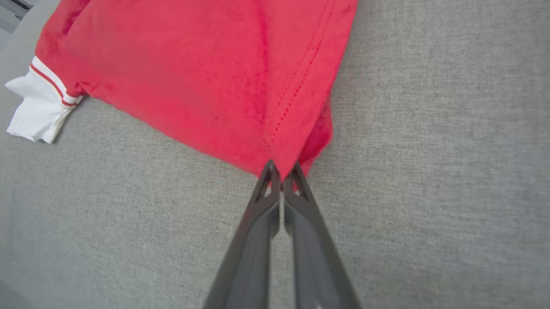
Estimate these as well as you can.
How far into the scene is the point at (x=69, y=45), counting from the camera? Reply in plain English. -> Estimated at 21.7 cm.
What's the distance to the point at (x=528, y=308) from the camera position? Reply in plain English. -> Looks like 9.9 cm.
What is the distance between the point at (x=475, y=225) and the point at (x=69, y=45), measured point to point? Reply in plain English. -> Approximately 33.8 cm.
